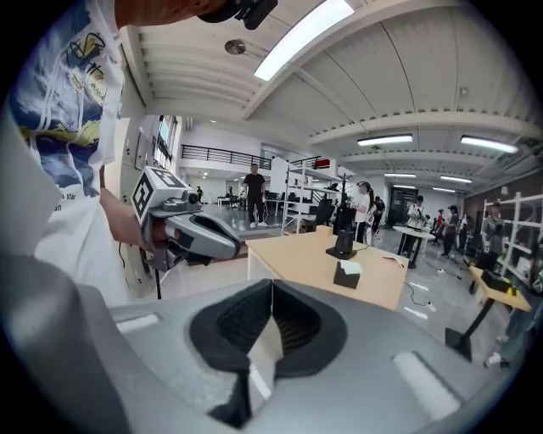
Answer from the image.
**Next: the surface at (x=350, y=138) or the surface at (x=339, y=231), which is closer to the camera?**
the surface at (x=339, y=231)

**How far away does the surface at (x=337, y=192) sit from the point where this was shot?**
3.43 metres

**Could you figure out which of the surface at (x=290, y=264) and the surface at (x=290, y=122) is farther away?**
the surface at (x=290, y=122)

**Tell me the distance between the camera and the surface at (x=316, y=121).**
2.42 metres

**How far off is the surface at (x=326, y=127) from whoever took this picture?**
2.60 metres

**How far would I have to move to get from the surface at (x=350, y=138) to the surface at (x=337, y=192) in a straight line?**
1.55 metres

